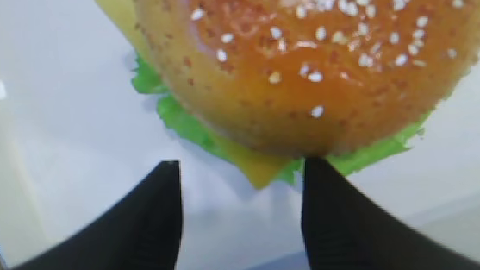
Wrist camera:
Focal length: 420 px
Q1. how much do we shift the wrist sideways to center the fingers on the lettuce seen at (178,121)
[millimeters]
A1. 22 left

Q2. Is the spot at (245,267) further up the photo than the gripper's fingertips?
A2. no

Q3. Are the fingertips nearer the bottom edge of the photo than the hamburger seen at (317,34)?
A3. yes

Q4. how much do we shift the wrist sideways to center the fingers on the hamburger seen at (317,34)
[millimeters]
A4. 16 right

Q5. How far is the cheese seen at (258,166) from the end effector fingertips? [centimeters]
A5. 2.7

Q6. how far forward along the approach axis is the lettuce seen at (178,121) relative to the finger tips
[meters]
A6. 0.045

